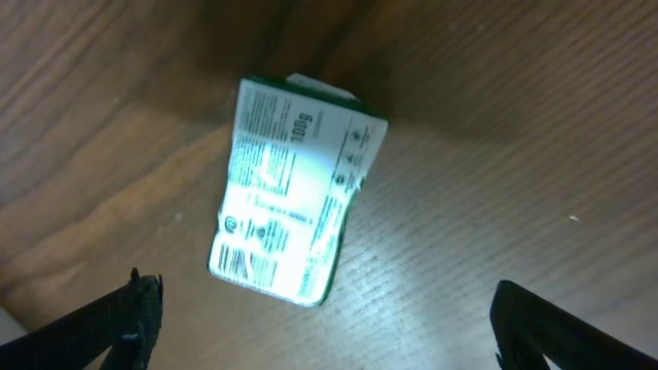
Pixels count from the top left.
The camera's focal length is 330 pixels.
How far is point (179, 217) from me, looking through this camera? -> 0.168 meters.
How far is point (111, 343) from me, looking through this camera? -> 0.074 meters.
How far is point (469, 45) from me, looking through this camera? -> 0.136 meters.
